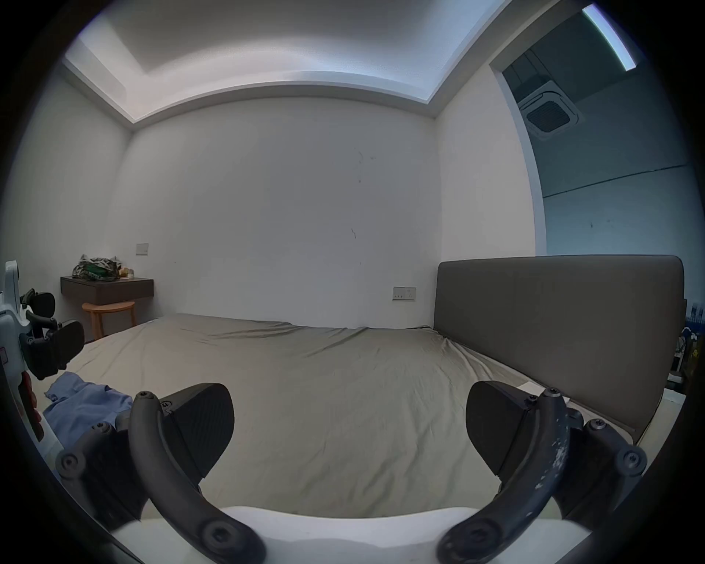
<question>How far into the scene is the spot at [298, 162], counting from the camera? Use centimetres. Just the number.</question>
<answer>130.6</answer>
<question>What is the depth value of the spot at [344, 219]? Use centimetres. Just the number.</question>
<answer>138.0</answer>
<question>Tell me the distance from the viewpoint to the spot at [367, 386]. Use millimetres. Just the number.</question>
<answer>654</answer>
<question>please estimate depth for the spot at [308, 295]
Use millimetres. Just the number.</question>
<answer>1372</answer>
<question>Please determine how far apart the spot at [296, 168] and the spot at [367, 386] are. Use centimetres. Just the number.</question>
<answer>141.1</answer>
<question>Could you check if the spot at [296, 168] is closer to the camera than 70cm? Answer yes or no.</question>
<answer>no</answer>
